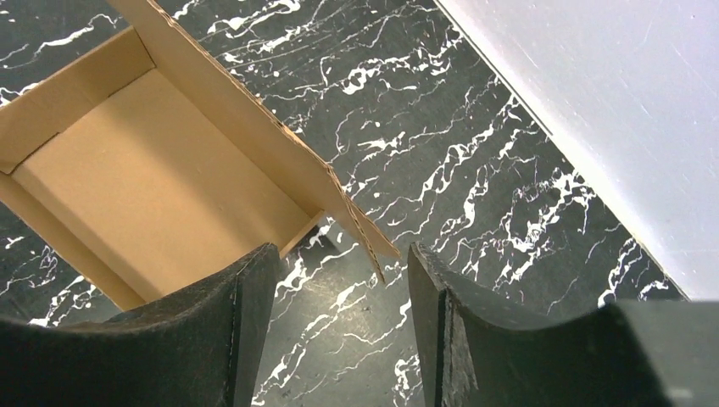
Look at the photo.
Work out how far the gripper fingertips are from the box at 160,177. 0.314 meters.
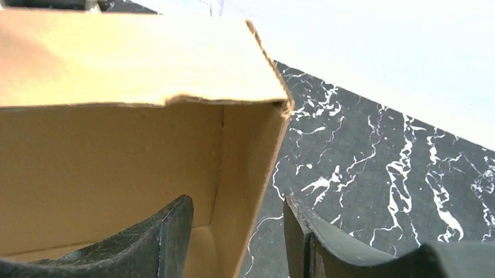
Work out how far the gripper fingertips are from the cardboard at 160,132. 0.057 meters.
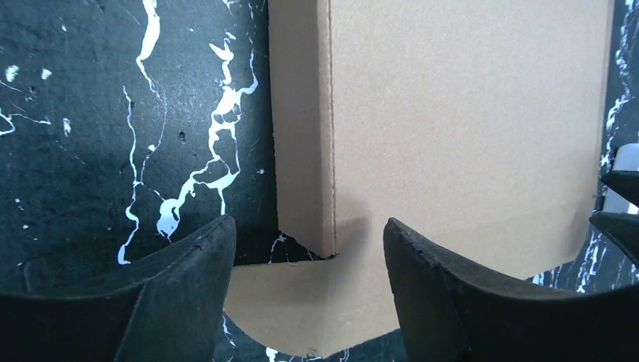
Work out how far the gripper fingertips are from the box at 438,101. 0.096 meters.
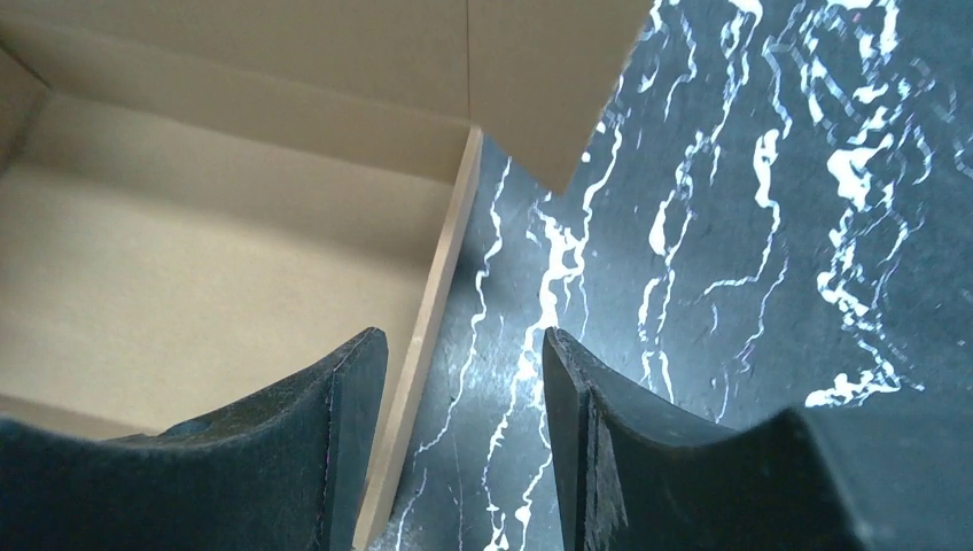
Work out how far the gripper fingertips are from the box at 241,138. 0.212 meters.
